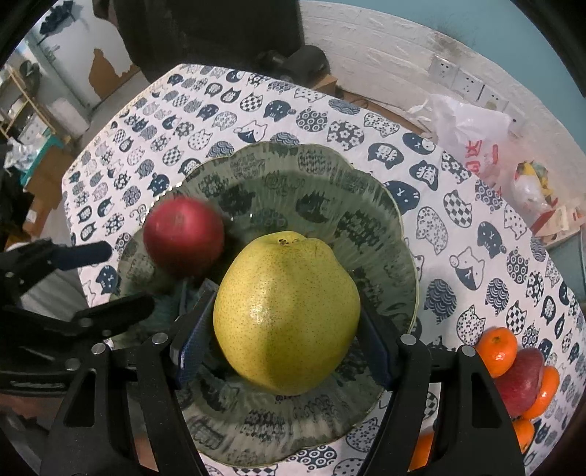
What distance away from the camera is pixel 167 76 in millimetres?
372

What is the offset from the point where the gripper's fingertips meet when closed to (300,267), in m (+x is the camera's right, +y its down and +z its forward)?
(0.005, -0.025, -0.045)

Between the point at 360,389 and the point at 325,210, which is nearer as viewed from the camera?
the point at 360,389

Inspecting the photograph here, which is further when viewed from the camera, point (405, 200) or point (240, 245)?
point (240, 245)

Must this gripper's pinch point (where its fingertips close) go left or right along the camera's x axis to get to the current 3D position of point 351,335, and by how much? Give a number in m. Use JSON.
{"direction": "right", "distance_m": 0.028}

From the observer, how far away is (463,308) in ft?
0.495

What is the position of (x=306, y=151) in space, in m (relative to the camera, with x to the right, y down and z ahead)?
(0.019, -0.072, 0.180)

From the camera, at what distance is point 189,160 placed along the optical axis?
28.0 cm

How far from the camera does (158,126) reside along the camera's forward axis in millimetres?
323

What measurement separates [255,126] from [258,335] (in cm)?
26.8

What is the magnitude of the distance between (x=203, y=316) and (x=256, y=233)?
12.6 centimetres

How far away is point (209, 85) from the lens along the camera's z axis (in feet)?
1.062

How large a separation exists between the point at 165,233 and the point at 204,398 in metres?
0.140

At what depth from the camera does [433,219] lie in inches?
6.69

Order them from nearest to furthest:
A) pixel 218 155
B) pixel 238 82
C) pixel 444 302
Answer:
pixel 444 302
pixel 218 155
pixel 238 82

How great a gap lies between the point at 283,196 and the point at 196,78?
0.350 meters

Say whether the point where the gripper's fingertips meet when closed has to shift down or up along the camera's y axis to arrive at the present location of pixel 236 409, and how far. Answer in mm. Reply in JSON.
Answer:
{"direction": "down", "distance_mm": 97}

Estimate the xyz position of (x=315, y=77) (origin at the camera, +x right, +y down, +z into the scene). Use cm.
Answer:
(11.7, -57.9, 66.5)

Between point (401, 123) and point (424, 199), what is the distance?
0.690 meters

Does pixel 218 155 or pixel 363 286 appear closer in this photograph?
pixel 363 286

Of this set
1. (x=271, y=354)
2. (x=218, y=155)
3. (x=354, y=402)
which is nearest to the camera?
(x=271, y=354)

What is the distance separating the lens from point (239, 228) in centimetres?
21.9

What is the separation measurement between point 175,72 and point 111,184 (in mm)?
304

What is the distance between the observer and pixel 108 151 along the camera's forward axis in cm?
31.9

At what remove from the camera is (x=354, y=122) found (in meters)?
0.226

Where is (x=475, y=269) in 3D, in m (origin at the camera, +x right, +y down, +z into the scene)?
(0.185, 0.031, 0.157)

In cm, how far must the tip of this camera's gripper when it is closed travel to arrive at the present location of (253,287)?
5.1
